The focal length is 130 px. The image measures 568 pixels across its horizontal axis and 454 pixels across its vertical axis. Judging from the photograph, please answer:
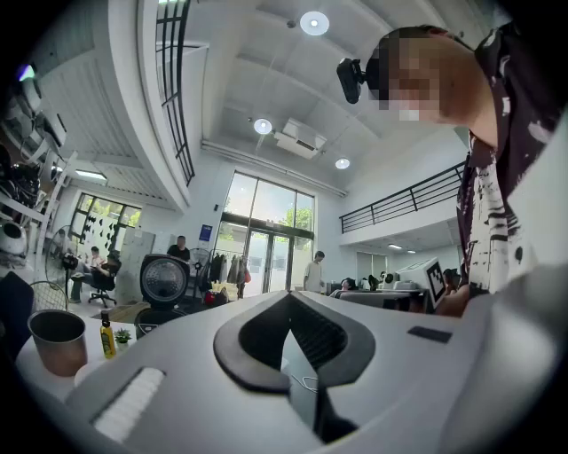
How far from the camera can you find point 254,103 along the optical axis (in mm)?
3279

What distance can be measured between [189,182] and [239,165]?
1839 millimetres

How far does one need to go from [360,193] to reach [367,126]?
101.08 inches

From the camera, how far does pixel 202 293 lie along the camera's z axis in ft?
9.60

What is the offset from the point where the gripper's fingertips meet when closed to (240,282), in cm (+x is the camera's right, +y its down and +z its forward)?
(-122.3, 150.6, 323.6)

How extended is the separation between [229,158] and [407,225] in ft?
20.71

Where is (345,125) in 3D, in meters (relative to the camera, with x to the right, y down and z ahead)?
(2.072, -3.415, 3.756)

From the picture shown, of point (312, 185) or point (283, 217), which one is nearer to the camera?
point (283, 217)

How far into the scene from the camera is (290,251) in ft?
15.59

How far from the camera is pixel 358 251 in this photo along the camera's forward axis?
5.76m

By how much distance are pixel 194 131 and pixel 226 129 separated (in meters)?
1.53

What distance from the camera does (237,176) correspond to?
4.61m

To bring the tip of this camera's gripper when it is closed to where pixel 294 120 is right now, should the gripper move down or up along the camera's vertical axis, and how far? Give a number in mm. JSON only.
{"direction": "up", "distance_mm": 3207}

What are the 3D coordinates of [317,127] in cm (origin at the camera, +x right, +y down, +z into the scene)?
(111.4, -340.4, 400.7)

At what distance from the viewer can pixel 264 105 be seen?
334.8 cm

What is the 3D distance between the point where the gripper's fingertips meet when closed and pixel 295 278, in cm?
480.5

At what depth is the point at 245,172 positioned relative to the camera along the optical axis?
4713 mm

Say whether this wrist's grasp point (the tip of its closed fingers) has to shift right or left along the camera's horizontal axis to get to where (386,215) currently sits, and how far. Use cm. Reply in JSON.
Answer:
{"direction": "right", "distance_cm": 335.3}

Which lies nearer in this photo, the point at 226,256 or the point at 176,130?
the point at 176,130

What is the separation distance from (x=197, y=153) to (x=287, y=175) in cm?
336.1

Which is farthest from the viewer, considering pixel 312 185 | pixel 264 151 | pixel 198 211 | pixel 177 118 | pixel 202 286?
pixel 312 185

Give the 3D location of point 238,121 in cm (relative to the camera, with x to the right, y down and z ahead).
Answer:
(-163.6, -359.4, 386.4)

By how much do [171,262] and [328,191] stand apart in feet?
20.21

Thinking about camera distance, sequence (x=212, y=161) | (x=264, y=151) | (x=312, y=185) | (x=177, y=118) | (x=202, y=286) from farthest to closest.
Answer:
(x=312, y=185)
(x=264, y=151)
(x=212, y=161)
(x=202, y=286)
(x=177, y=118)

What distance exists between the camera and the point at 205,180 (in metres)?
3.86

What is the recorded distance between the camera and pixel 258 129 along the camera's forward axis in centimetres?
342.7

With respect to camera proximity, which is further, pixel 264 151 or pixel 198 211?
pixel 264 151
